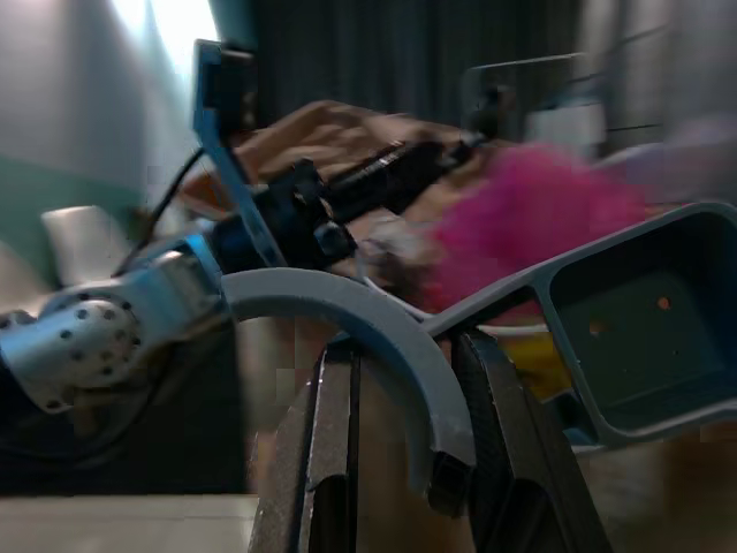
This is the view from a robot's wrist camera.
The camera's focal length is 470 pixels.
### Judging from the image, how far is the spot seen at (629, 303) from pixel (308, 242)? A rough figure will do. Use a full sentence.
A string stretched from the spot seen at (629, 303) to pixel (308, 242) would measure 20 cm.

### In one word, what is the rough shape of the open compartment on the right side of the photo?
Rectangular

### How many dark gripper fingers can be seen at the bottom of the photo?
There are two dark gripper fingers.

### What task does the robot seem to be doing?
It seems to be holding or moving a grey container by its curved handle.

